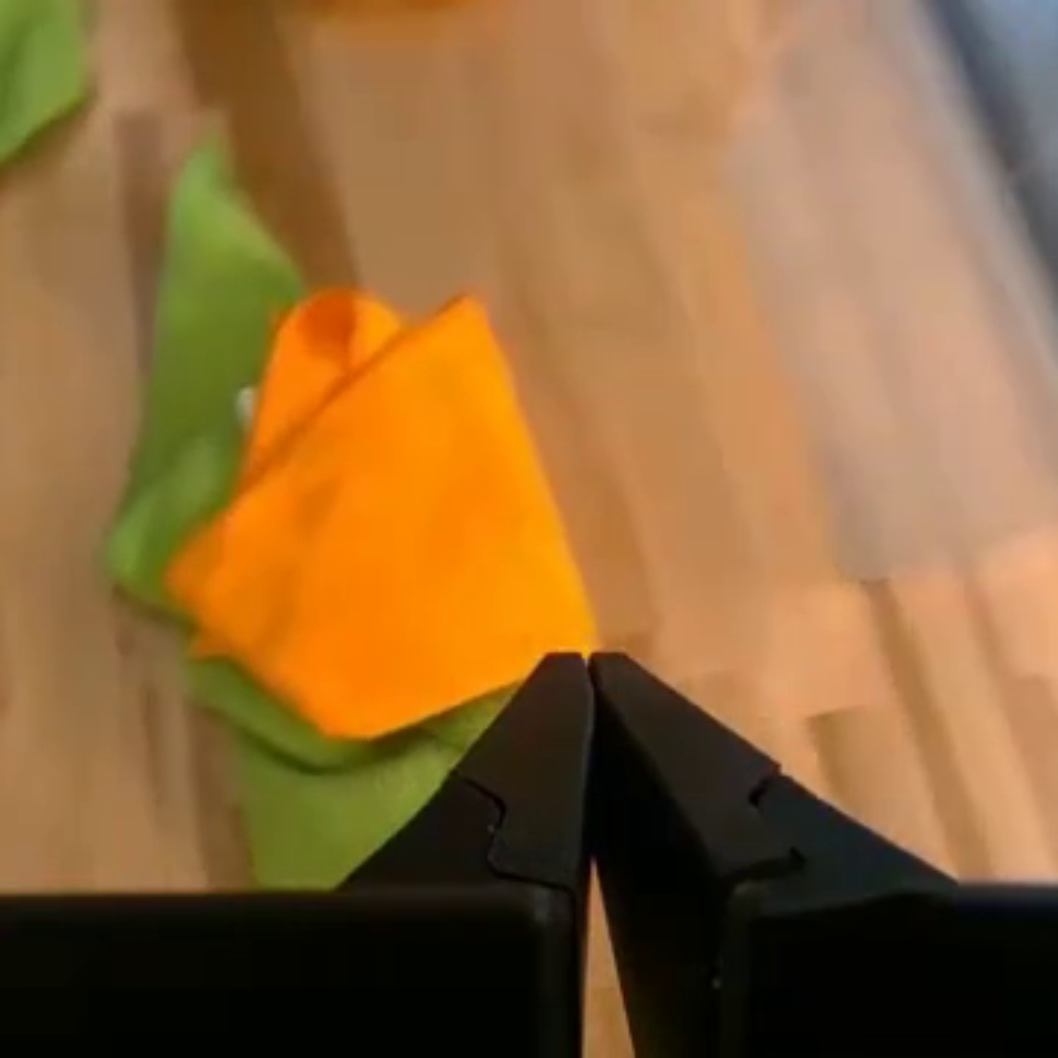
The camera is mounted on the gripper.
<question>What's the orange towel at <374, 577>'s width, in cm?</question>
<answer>12.7 centimeters or so.</answer>
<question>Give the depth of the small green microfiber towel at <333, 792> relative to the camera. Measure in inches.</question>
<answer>About 11.3 inches from the camera.</answer>
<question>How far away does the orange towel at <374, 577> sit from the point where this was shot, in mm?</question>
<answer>The orange towel at <374, 577> sits about 294 millimeters away.</answer>
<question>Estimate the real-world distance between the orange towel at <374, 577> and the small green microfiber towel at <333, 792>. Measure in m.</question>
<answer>0.065 meters or so.</answer>
